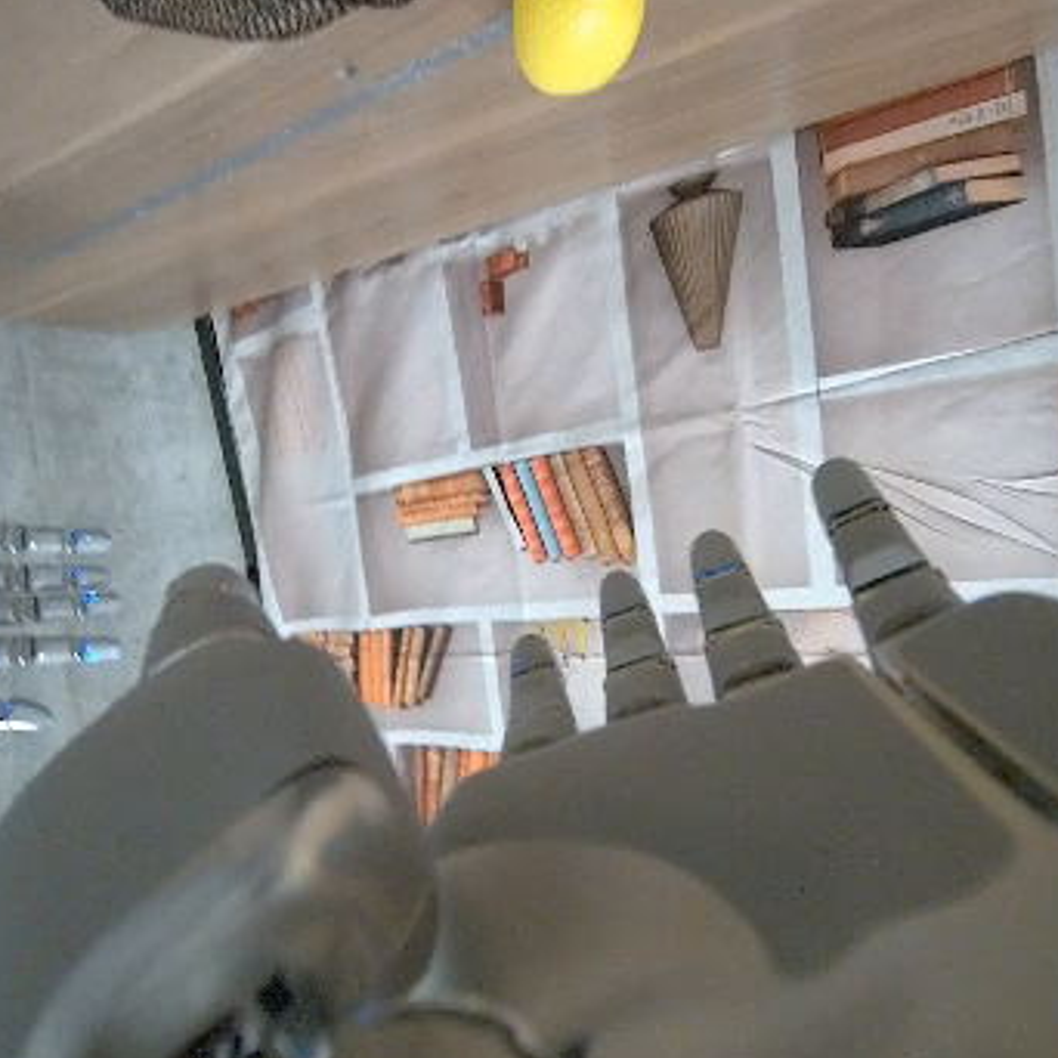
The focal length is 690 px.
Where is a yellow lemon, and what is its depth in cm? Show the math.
Location: (580, 23)
Endpoints: (515, 29), (641, 29)
Apparent span = 641 - 515 = 126 px
Physical span ≈ 5.9 cm
Depth = focal length * physical span / apparent span = 690 * 5.9 / 126 = 32.3 cm
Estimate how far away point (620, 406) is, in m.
0.64
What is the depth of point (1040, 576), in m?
0.49
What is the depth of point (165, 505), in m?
0.95
